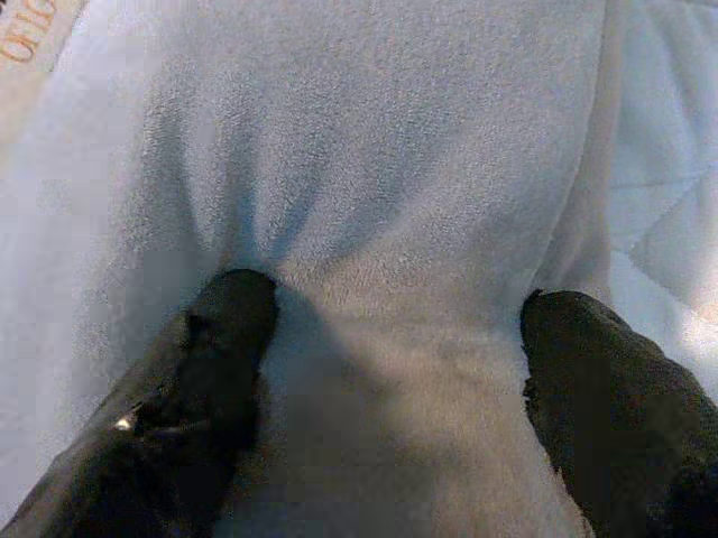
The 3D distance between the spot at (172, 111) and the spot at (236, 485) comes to 7 cm.
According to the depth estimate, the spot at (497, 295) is 9 cm from the camera.
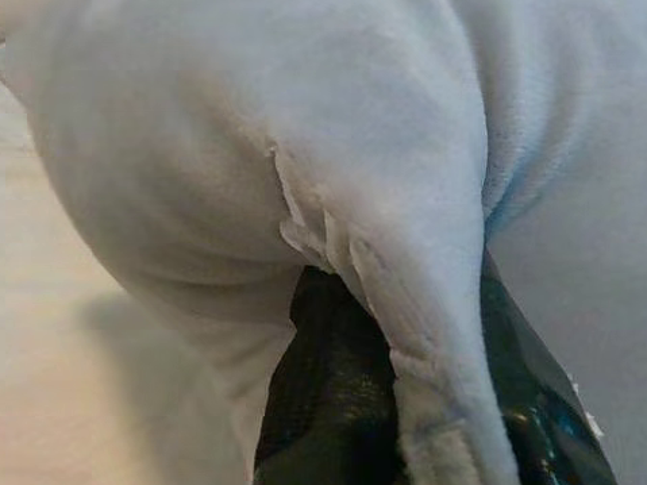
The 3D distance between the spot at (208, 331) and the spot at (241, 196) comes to 6 cm.
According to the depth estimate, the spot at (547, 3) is 10 cm from the camera.
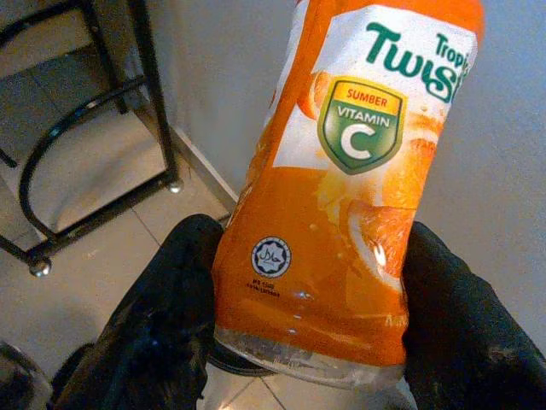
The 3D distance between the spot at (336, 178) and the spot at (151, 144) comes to 84 cm.
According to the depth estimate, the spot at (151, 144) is 84 cm from the camera.
